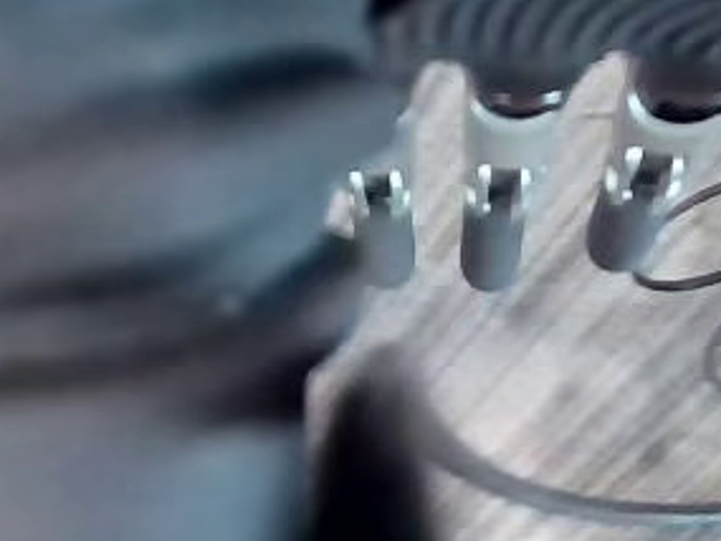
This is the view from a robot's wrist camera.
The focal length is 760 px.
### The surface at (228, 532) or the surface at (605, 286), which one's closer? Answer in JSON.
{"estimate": "surface at (228, 532)"}

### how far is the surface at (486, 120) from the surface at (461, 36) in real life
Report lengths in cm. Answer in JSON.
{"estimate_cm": 8.0}

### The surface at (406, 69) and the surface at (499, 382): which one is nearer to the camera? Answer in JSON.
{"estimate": "surface at (406, 69)"}

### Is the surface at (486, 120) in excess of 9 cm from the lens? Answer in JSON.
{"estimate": true}

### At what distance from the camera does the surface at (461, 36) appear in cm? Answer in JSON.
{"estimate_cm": 6.8}

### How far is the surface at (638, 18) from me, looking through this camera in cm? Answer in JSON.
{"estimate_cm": 6.9}

